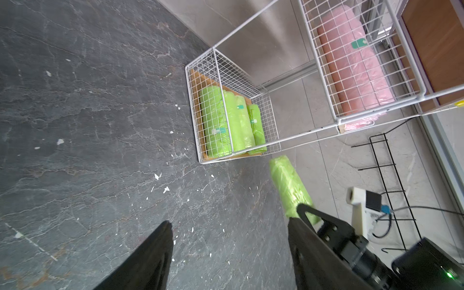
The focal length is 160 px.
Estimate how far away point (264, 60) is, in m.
0.610
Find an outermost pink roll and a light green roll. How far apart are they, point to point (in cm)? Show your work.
Outermost pink roll: at (358, 76), depth ~ 19.5 cm
Light green roll: at (247, 132), depth ~ 39.6 cm
Difference in the image plane ~ 12.7 cm
Depth difference = 39.6 - 19.5 = 20.1 cm
Straight-line distance = sqrt(difference in the image plane**2 + depth difference**2) = sqrt(12.7**2 + 20.1**2) = 23.8 cm
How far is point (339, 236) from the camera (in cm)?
26.9
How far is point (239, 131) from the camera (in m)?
0.364
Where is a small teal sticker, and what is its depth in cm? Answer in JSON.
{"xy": [358, 43], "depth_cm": 20.1}
